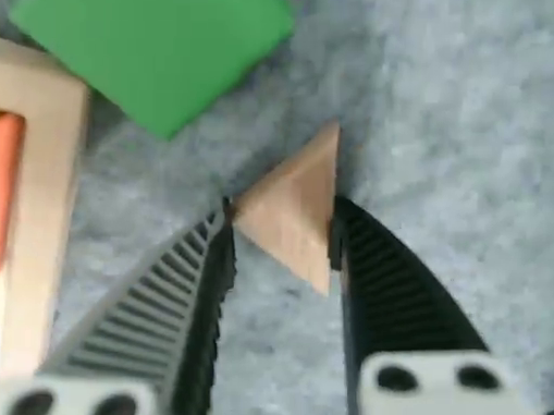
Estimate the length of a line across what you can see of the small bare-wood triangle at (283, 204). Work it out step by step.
Physical span ~ 2.3 cm
Edge pixels: (234, 201), (333, 208)
Span in pixels = sqrt((333 - 234)**2 + (208 - 201)**2) = 99 px
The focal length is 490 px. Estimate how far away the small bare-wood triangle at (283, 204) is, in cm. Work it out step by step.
Depth = focal length * physical span / span in pixels = 490 * 2.3 / 99 = 11.4 cm
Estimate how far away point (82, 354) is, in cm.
8.1
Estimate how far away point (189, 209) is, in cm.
11.9
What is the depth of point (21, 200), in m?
0.105
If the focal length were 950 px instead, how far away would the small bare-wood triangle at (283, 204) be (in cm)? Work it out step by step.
Depth = focal length * physical span / span in pixels = 950 * 2.3 / 99 = 22.1 cm
